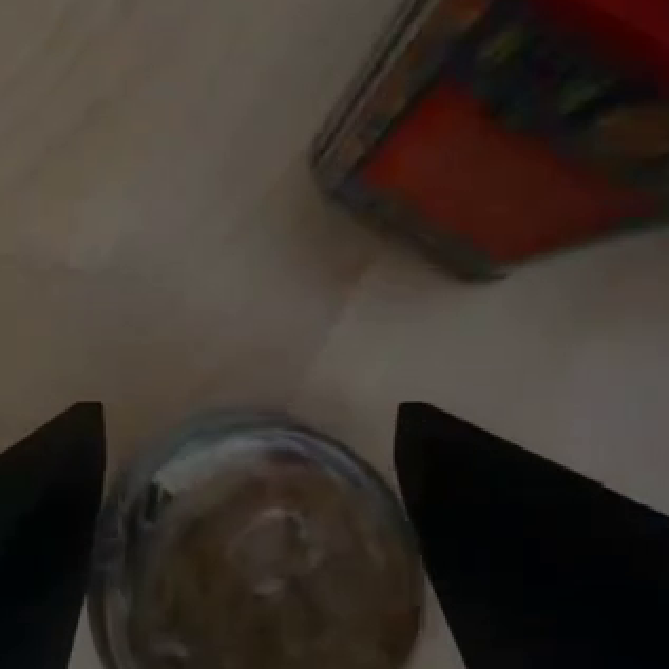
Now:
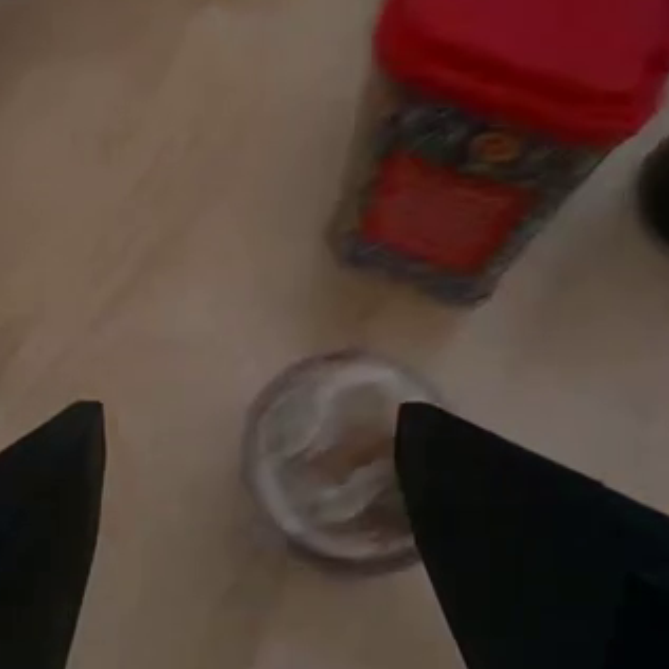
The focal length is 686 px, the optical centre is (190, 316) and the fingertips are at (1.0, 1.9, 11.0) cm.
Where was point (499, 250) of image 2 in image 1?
[557, 246]
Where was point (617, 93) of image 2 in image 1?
out of view
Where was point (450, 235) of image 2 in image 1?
[495, 214]
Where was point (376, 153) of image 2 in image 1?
[420, 77]
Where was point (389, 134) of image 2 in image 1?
[452, 55]
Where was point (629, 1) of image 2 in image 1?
out of view
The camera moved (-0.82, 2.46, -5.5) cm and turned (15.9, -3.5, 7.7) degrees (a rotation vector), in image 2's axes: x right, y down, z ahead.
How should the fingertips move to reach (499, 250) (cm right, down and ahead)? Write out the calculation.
In image 1: (557, 246)
Lens distortion: small
With the camera's turn undone = (557, 246) rotated by (-15.9, 3.5, -7.7) degrees = (613, 384)
Parallax in y = 384 - 250 = 134 px
Pixels from centre = 384 - 316 = 68 px
Depth = (focal length * move down - pixels from centre * move ahead) / parallax = (686 * 2.46 - 68 * (-5.5)) / 134 = (1687.56 - (-374)) / 134 = 2061.56 / 134 = 15.4 cm
Right of the camera = (x - centre x) * depth / focal length = (499 - 190) * 15.4 / 686 = 6.9 cm
Down from the camera = (y - centre y) * depth / focal length = (250 - 316) * 15.4 / 686 = -1.5 cm
Offset = (right, down, depth) - fingertips = (6.9, -1.5, 15.4) - (1.0, 1.9, 11.0) = (5.9, -3.4, 4.4) cm
Between the fingers? no
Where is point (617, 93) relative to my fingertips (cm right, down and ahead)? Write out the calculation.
In image 1: out of view, so can't triangulate
Depth by eye ≈ 10.5 cm
Right of the camera = (x - centre x) * depth / focal length = (617 - 190) * 10.5 / 686 = 6.5 cm
Down from the camera = (y - centre y) * depth / focal length = (93 - 316) * 10.5 / 686 = -3.4 cm
Offset = (right, down, depth) - fingertips = (6.5, -3.4, 10.5) - (1.0, 1.9, 11.0) = (5.5, -5.3, -0.5) cm
Between the fingers? no
